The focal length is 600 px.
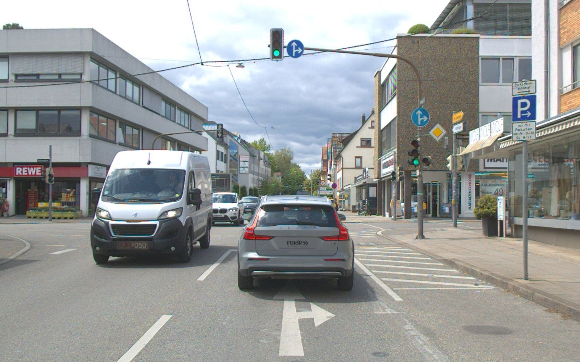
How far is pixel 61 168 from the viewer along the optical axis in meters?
41.9

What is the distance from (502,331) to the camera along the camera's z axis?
673 cm

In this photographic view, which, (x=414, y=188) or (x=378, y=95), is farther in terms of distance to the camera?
(x=378, y=95)

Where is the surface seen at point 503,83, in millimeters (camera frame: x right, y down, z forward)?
(14589, -6366, 40669)

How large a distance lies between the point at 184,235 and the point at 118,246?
138cm

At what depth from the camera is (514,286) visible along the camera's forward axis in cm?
965

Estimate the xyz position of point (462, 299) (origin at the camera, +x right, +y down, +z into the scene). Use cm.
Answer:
(256, 168, 878)

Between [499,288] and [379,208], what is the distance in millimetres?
40665

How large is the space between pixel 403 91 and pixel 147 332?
1272 inches

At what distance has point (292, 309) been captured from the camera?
8.06 m

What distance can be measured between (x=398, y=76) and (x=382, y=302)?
29.9 meters

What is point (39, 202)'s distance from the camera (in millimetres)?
44184

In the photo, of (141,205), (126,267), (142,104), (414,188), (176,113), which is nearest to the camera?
(126,267)

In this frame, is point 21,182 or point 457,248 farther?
point 21,182

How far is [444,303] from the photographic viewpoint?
849 cm

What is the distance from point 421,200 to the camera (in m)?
39.5

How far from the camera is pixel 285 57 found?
19882 mm

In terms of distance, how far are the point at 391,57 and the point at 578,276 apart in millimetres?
11109

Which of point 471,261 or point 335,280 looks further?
point 471,261

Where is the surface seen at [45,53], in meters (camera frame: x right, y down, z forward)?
(-16.76, -8.32, 41.61)

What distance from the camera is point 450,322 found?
23.9 ft

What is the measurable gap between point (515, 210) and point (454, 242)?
8.53 feet

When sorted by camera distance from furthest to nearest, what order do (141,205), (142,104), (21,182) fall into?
(142,104) > (21,182) > (141,205)
